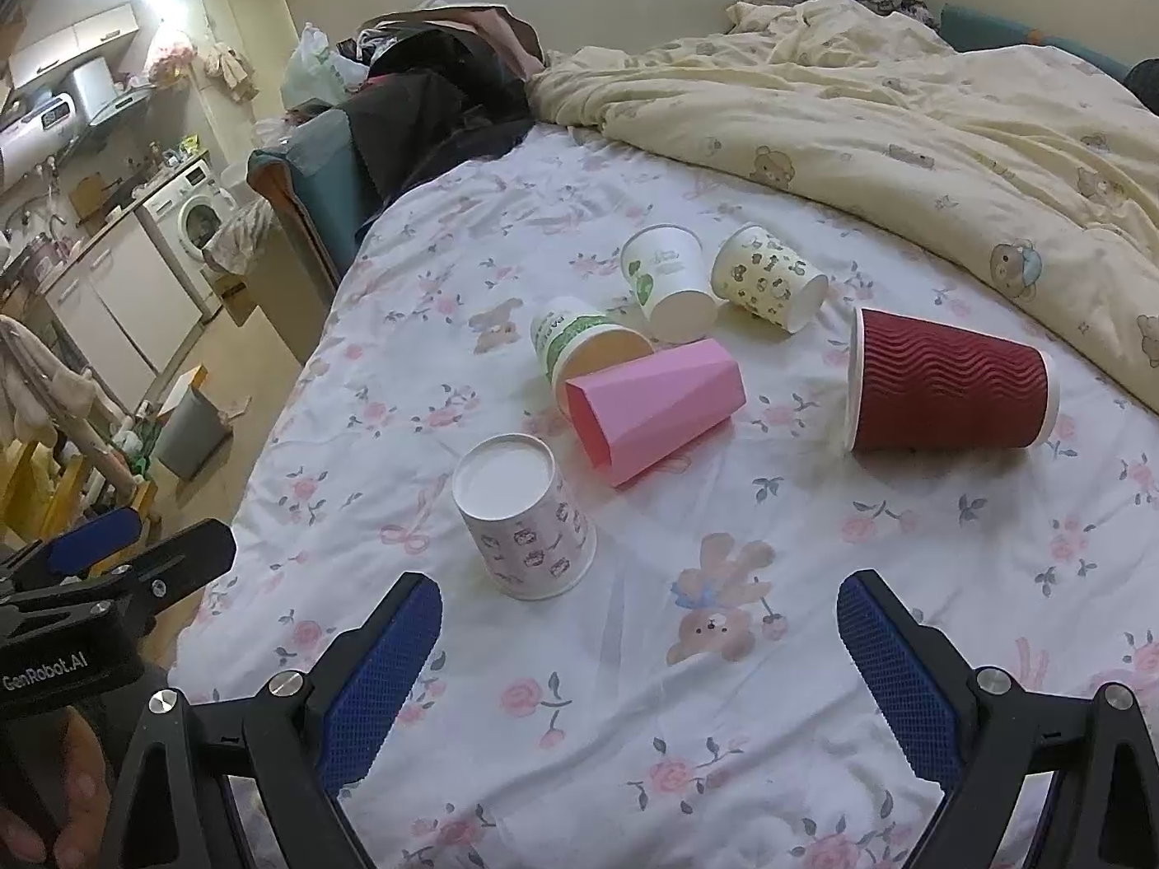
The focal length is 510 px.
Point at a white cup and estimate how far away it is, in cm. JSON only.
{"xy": [525, 526], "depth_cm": 23.1}
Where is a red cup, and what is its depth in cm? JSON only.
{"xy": [948, 382], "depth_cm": 23.3}
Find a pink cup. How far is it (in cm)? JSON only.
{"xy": [656, 411], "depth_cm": 27.9}
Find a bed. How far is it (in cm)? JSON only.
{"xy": [824, 712], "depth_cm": 19.5}
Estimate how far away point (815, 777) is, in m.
0.175
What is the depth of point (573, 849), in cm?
16.3
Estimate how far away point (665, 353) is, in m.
0.305
